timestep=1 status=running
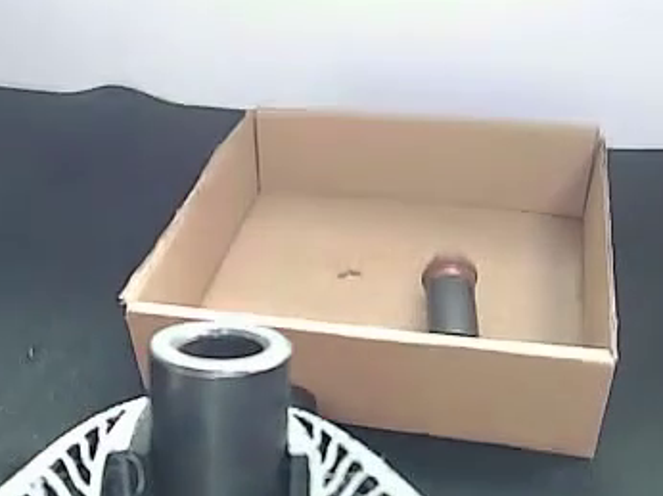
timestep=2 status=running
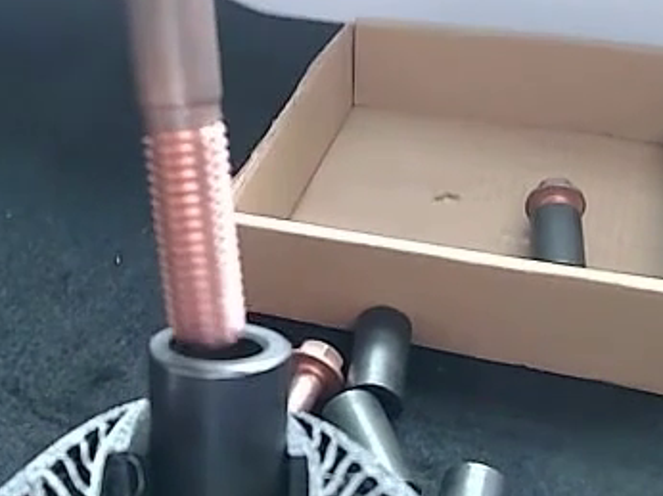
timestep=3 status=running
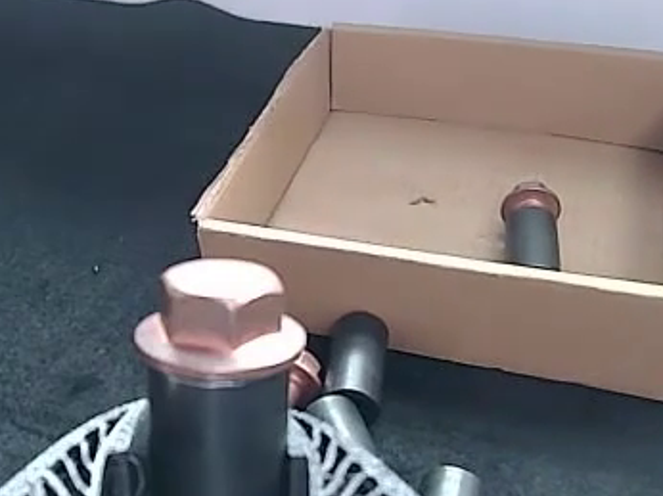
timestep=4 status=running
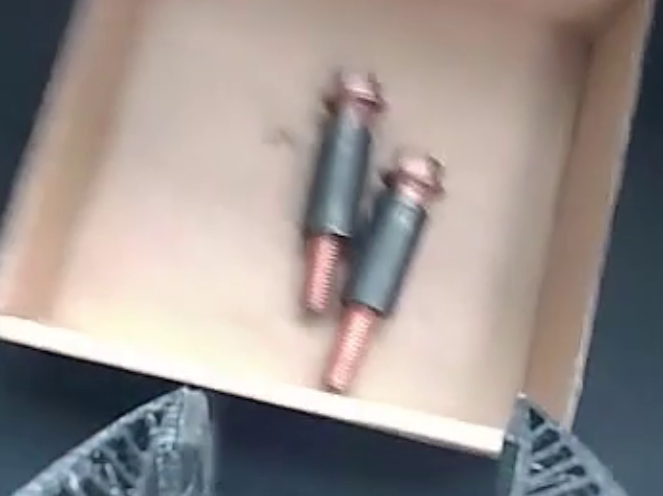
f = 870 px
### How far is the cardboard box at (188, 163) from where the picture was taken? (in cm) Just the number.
28.3

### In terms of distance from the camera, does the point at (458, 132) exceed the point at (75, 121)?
yes

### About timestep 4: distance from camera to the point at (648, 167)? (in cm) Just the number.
30.1

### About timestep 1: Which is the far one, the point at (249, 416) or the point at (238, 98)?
point at (238, 98)

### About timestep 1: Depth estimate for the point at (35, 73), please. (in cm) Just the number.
54.1

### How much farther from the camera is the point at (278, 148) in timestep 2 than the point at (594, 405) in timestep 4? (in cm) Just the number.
4.3

